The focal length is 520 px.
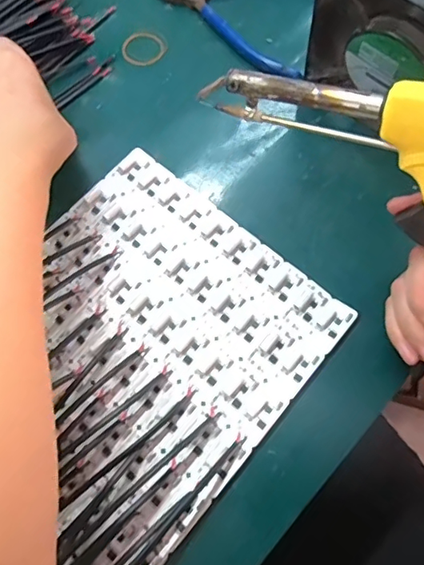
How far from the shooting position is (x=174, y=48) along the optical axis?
41.0 centimetres

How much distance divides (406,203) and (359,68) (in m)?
0.116

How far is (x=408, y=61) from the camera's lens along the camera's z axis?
0.300 metres

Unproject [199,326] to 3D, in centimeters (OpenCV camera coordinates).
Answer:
(-0.8, 2.7, 33.2)

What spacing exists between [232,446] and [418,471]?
0.853 ft

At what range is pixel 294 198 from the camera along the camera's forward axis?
362mm

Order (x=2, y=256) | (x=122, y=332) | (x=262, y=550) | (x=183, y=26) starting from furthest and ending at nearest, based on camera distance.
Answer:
1. (x=183, y=26)
2. (x=122, y=332)
3. (x=262, y=550)
4. (x=2, y=256)

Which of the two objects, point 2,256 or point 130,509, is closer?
point 2,256

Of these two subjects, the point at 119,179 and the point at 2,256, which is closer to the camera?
the point at 2,256

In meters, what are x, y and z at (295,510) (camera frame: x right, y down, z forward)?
(0.048, 0.129, 0.307)

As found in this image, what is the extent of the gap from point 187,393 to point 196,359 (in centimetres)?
2.1

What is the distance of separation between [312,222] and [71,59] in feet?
0.765

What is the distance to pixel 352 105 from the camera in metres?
0.250

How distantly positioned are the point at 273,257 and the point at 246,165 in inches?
2.93

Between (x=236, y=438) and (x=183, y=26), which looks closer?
(x=236, y=438)

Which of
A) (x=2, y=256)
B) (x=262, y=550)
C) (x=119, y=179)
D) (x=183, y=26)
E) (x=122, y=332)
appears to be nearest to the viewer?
(x=2, y=256)

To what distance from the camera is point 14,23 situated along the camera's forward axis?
387mm

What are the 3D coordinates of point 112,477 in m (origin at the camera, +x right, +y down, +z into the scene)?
(-0.056, 0.110, 0.305)

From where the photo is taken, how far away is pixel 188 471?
1.002ft

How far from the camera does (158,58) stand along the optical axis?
408 mm

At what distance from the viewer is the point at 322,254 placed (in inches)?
13.67

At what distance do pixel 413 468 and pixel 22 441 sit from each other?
1.268 ft

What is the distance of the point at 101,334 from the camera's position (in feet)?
1.076
